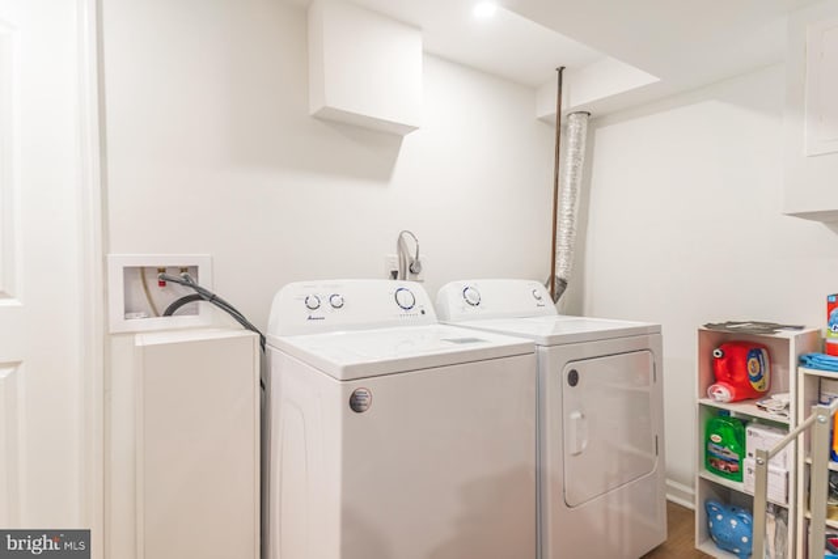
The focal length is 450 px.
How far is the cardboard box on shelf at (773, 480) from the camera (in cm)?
169.4
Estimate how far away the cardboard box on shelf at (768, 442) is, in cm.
178.4
